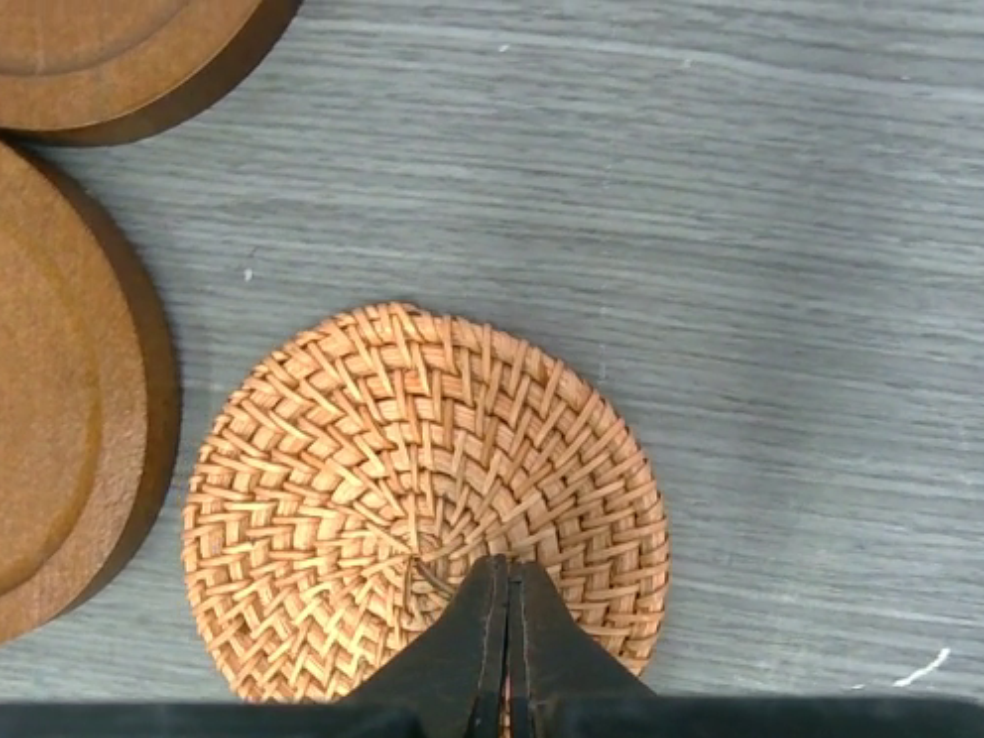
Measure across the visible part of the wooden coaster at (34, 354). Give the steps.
True size ~ 8.9 cm
Edge pixels: (36, 165), (36, 623)
Size in the image = 623 - 165 = 458 px
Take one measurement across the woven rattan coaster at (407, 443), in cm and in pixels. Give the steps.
True size ~ 9.3 cm
Edge pixels: (185, 517), (651, 475)
Size in the image = sqrt((651 - 185)**2 + (517 - 475)**2) = 468 px
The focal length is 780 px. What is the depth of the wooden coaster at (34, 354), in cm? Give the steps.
Depth = focal length * true size / size in the image = 780 * 8.9 / 458 = 15.2 cm
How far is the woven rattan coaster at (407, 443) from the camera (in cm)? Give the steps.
Depth = focal length * true size / size in the image = 780 * 9.3 / 468 = 15.5 cm
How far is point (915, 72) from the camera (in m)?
0.138
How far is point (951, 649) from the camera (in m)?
0.152
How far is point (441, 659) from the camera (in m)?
0.093
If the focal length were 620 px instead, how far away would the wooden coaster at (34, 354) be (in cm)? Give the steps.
Depth = focal length * true size / size in the image = 620 * 8.9 / 458 = 12.0 cm
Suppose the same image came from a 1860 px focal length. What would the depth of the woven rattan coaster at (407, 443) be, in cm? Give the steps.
Depth = focal length * true size / size in the image = 1860 * 9.3 / 468 = 37.0 cm
